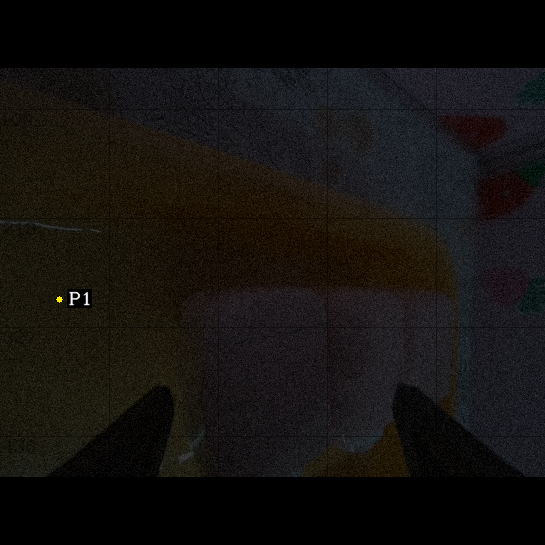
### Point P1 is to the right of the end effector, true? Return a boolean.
False

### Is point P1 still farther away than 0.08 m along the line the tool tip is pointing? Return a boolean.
False

